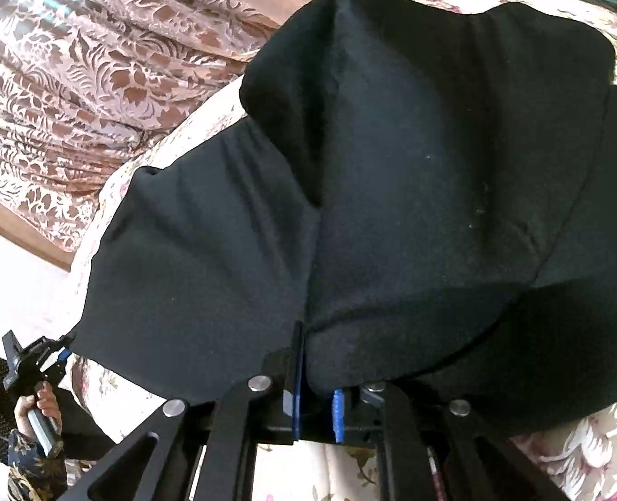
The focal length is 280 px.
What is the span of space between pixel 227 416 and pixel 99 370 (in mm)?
341

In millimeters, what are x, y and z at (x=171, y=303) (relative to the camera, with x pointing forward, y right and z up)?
(189, -105, -39)

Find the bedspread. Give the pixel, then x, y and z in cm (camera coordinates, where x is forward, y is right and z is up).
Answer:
(335, 492), at (7.9, 1.1, -9.8)

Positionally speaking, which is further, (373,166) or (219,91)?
(219,91)

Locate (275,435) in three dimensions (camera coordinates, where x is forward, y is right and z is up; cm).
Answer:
(6.3, -0.9, -5.1)

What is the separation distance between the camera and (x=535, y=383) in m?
0.067

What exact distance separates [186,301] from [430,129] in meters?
0.182

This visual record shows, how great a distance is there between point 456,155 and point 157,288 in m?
0.225

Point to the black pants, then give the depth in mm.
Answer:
[403, 179], 96 mm

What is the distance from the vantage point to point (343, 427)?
0.064m

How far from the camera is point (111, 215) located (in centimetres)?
56.3

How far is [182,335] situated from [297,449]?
0.377 ft

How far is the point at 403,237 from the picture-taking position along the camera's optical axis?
95 mm

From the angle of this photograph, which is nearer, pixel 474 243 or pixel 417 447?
pixel 417 447

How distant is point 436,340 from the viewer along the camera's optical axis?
0.085 metres

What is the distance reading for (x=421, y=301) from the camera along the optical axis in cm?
9.0

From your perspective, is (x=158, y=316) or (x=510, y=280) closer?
(x=510, y=280)

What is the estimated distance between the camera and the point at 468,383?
3.16 inches

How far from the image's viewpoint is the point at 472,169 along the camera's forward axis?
0.090 meters
